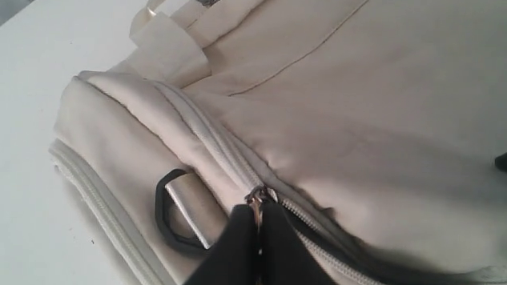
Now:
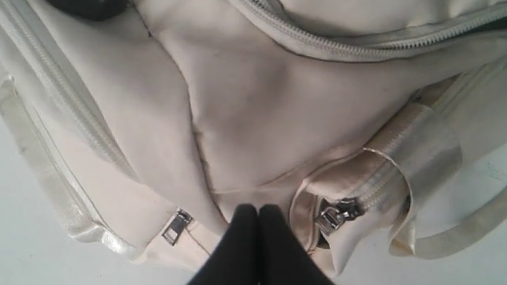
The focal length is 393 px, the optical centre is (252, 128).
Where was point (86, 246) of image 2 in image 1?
out of view
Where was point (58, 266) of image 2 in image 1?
out of view
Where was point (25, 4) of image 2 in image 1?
[149, 256]
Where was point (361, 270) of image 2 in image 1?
out of view
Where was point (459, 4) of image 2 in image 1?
out of view
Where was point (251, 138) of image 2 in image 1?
out of view
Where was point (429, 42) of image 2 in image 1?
out of view
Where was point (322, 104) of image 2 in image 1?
out of view
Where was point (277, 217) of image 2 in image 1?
on the gripper
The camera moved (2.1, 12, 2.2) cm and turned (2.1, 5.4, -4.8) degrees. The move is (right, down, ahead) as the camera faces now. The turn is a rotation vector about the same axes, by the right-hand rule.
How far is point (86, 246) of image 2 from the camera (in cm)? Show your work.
In image 1: out of view, so can't triangulate
Estimated depth ≈ 30.0 cm
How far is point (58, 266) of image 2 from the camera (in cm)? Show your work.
In image 1: out of view, so can't triangulate
Estimated depth ≈ 29.7 cm
